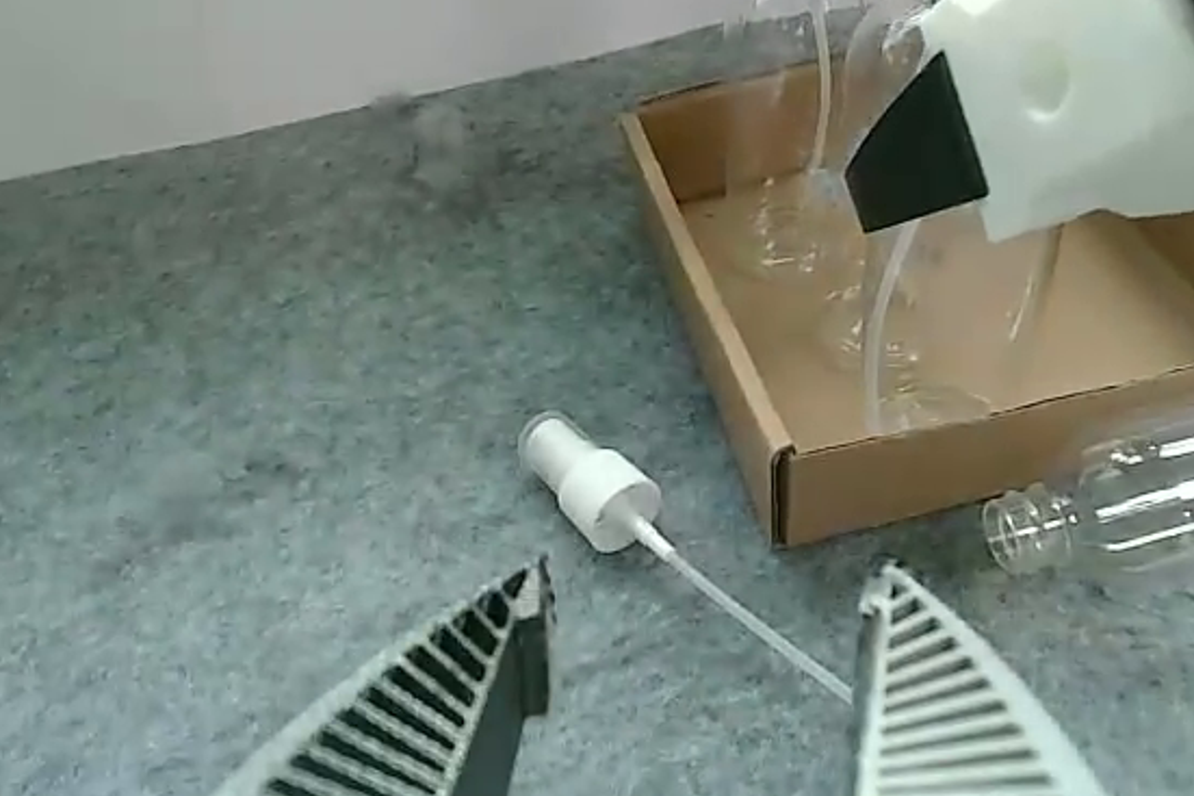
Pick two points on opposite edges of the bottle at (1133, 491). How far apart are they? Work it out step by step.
Actual size ≈ 3.7 cm
Edges: (1117, 423), (1153, 570)
Size in pixels = √((1153 − 1117)² + (570 − 423)²) = 151 px
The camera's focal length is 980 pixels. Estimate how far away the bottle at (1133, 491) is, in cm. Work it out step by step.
Distance from the camera = focal length × actual size / size in pixels = 980 × 3.7 / 151 = 24.0 cm
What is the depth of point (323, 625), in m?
0.26
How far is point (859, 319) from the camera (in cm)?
30.1
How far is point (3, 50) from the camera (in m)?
0.39
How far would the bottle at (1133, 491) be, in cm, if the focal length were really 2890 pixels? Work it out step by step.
Distance from the camera = focal length × actual size / size in pixels = 2890 × 3.7 / 151 = 70.8 cm
